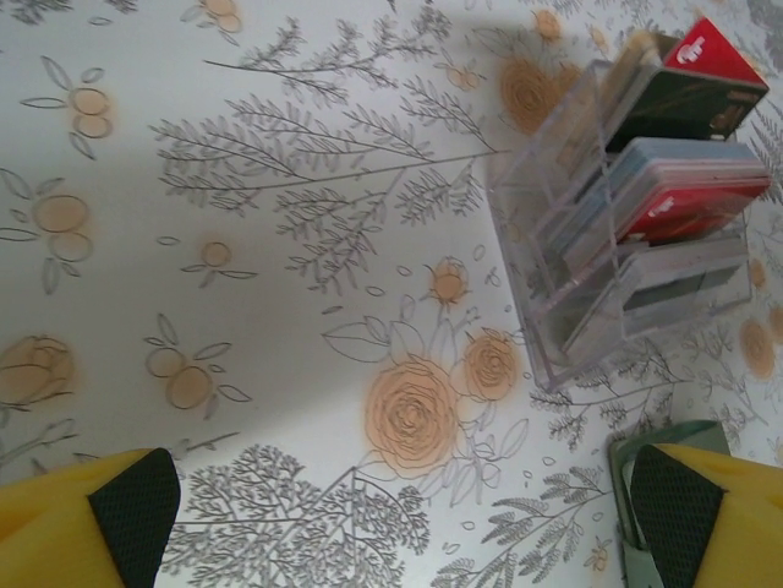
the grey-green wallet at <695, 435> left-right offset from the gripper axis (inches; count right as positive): +5.6
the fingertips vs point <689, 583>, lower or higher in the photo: higher
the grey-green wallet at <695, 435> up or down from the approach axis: down
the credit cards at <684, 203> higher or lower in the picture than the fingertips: higher
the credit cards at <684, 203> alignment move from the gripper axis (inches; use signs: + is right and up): +4.2, +1.0
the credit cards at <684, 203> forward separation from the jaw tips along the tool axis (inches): 4.2
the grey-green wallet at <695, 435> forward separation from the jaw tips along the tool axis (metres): 0.106
